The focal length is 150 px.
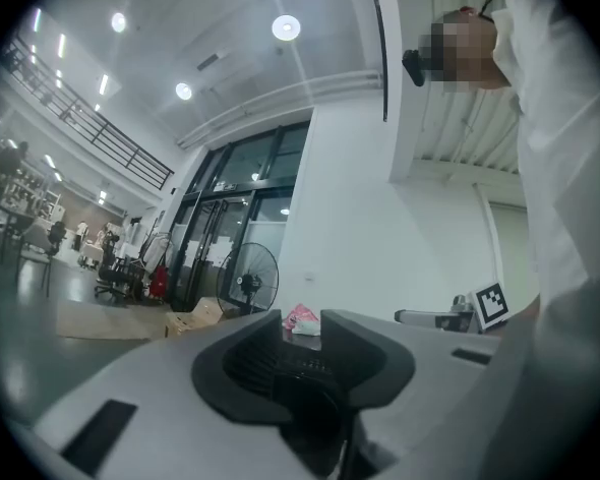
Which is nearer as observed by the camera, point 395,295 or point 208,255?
point 395,295

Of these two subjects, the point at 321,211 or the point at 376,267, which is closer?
the point at 376,267

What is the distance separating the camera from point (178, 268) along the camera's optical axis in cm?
281.6

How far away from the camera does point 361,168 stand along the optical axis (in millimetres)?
1769

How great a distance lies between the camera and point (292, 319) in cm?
86.1

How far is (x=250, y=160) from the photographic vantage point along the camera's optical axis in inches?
132.46

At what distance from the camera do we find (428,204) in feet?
4.473

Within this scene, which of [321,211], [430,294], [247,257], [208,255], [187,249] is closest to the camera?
[430,294]

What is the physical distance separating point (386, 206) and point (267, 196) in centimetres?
198.0

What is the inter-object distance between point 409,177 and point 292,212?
59.24 inches

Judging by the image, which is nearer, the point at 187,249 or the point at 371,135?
the point at 371,135

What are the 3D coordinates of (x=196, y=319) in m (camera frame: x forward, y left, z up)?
(1.470, 1.189, -0.923)

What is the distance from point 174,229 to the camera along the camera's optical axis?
11.124 ft

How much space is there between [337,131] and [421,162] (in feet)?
4.546

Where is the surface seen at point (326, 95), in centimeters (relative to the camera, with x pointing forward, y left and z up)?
(248.8, -55.7, 308.0)

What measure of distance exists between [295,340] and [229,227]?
244.9 cm

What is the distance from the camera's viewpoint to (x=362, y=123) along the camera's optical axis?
2039 millimetres

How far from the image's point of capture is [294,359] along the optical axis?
24.20 inches

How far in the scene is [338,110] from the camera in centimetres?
235.2

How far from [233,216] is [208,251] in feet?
2.637

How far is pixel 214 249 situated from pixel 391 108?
317.6 centimetres

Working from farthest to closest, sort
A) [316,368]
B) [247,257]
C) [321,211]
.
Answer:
[247,257] → [321,211] → [316,368]

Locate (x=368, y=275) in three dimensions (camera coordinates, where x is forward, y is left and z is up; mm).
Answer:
(1375, -656, -339)
